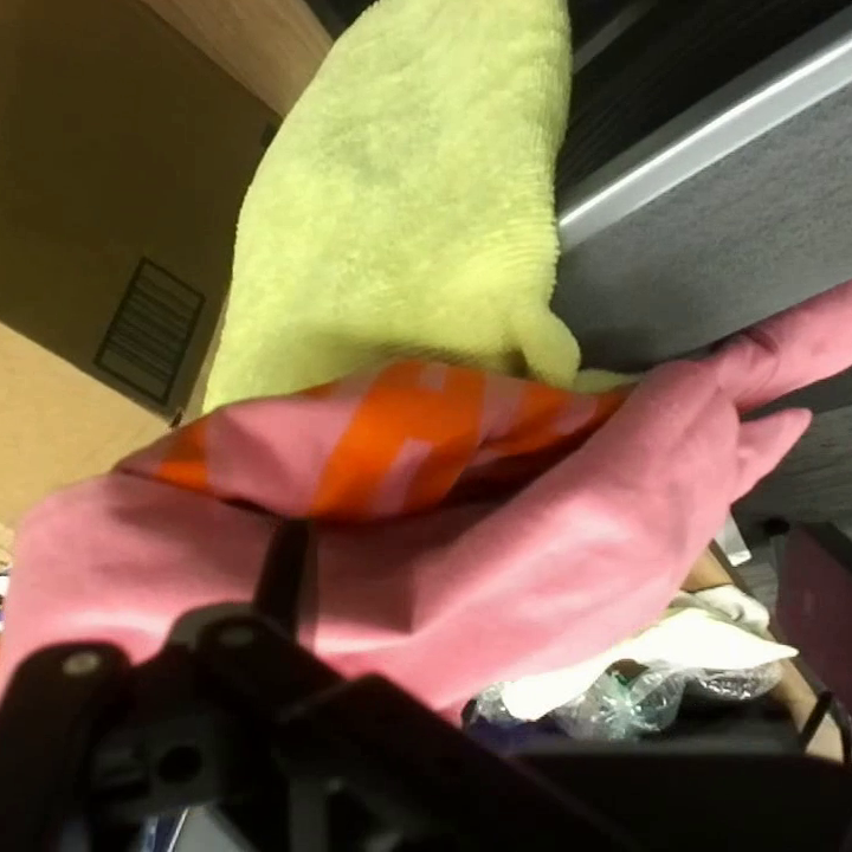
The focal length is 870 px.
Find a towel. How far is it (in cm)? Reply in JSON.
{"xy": [540, 495], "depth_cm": 18.7}
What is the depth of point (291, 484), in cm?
19.6
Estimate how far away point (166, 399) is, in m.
0.405
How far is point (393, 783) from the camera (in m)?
0.082
